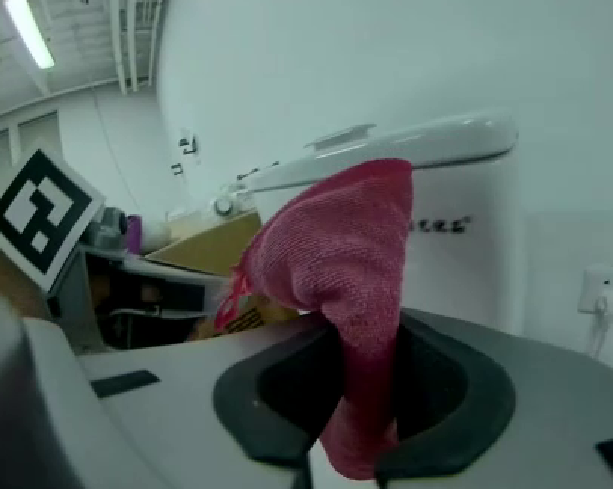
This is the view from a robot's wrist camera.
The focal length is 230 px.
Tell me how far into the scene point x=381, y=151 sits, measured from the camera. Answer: ~139 millimeters.
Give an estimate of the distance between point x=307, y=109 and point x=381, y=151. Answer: ~431 millimeters.
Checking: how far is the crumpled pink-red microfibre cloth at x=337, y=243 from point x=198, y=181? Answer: ~2020 millimeters.
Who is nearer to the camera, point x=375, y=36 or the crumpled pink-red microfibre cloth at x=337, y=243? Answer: The crumpled pink-red microfibre cloth at x=337, y=243.
